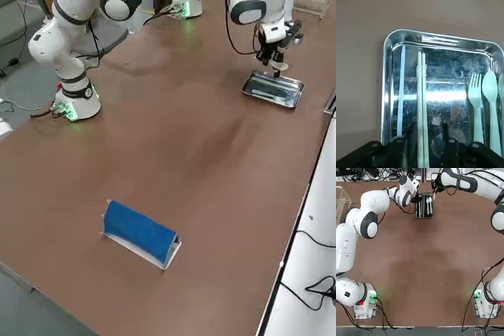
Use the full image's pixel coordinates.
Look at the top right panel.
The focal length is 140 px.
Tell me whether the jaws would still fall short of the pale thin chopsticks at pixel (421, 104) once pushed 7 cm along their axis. no
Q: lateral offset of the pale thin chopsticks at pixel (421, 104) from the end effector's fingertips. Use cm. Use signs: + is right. -1.6
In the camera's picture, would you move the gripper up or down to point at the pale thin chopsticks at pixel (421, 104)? up
